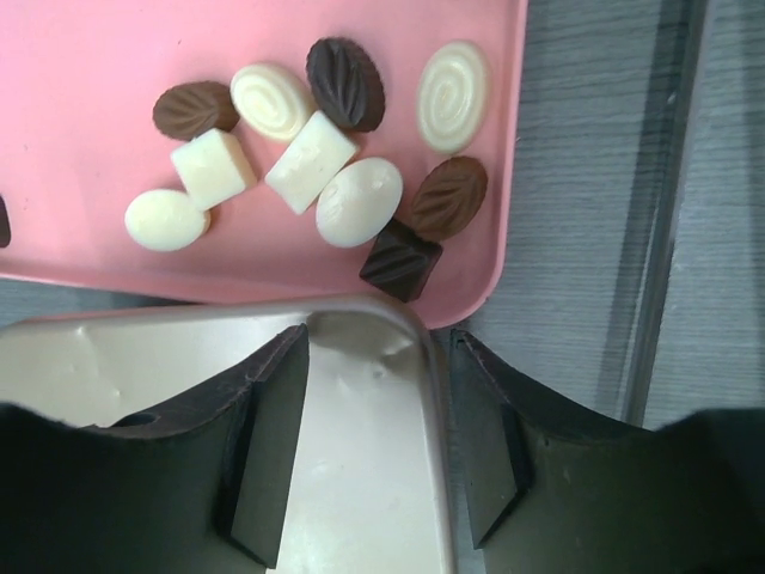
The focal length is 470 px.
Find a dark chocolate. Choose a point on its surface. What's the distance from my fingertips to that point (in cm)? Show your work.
Where the fingertips would meet: pixel (375, 343), depth ≈ 14.9 cm
Dark chocolate: pixel (402, 260), depth ≈ 18.3 cm
Ahead = object depth − fingertip depth = 18.3 − 14.9 = 3.4 cm
Right of the fingertips ≈ 1.0 cm
Down from the fingertips ≈ -2.8 cm
Distance = √(ahead² + right² + down²) = √(3.4² + 1.0² + (-2.8)²) = 4.5 cm
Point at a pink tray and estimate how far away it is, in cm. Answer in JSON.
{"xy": [86, 65], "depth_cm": 21.0}
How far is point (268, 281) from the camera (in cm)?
21.8
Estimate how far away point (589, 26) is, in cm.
15.6
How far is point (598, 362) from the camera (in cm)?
19.2
